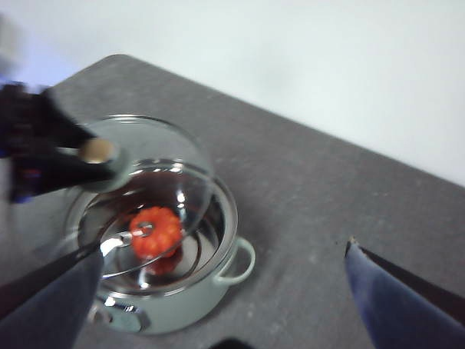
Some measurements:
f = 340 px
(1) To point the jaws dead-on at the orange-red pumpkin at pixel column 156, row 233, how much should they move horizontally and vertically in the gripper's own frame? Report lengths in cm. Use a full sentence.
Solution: Aligning the claw with the orange-red pumpkin at pixel column 156, row 233 in the end effector's frame takes 9.9 cm to the left and 17.7 cm down.
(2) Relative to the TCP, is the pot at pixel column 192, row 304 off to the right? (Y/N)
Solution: N
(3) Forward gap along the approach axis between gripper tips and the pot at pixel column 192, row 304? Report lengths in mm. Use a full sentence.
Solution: For the fingertips to be even with the pot at pixel column 192, row 304, the arm must advance 247 mm.
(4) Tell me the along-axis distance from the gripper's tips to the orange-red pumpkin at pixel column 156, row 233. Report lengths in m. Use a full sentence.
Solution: Along the gripper's pointing direction, the orange-red pumpkin at pixel column 156, row 233 lies ahead of the fingertips by 0.327 m.
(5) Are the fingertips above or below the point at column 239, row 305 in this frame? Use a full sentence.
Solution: In the frame, the fingertips are above the point at column 239, row 305.
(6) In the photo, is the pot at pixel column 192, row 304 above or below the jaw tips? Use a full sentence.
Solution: In the photo, the pot at pixel column 192, row 304 is below the jaw tips.
